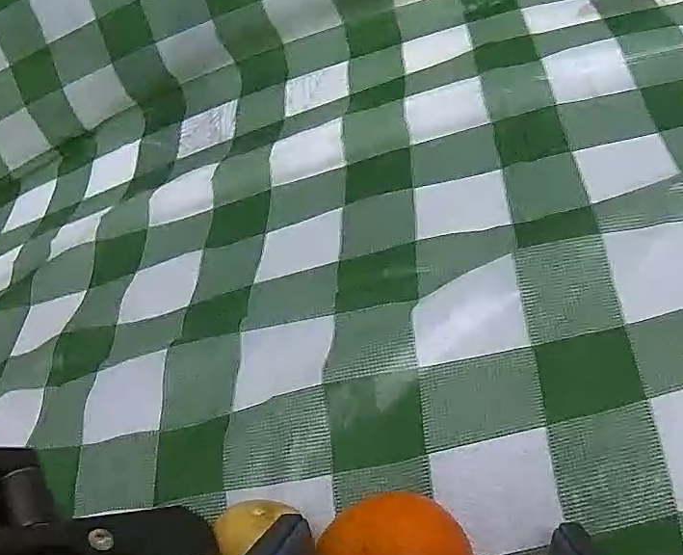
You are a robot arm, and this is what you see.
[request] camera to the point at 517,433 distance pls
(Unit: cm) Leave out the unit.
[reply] 18.0
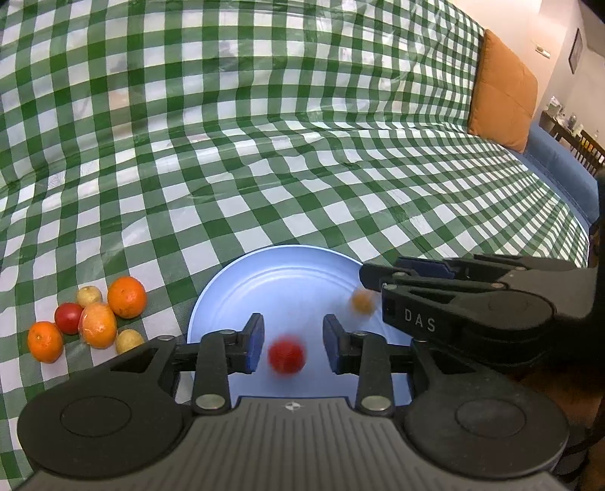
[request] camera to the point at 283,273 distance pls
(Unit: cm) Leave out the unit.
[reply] 27.5
